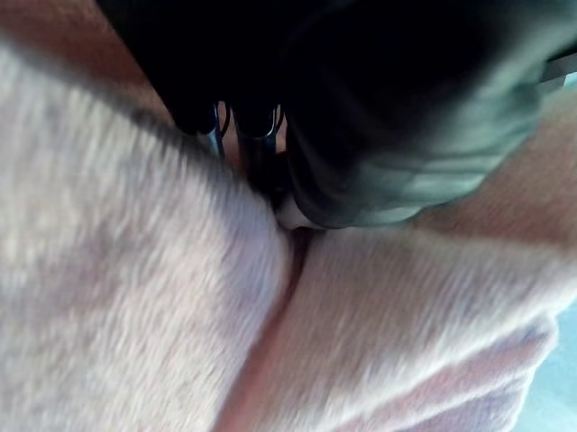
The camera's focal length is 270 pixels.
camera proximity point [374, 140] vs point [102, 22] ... point [374, 140]
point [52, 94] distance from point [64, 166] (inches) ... 0.8
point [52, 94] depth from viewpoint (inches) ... 2.9
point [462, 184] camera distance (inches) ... 3.1
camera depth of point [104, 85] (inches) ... 3.1
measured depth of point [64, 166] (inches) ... 3.0
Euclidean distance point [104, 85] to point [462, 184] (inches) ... 4.2
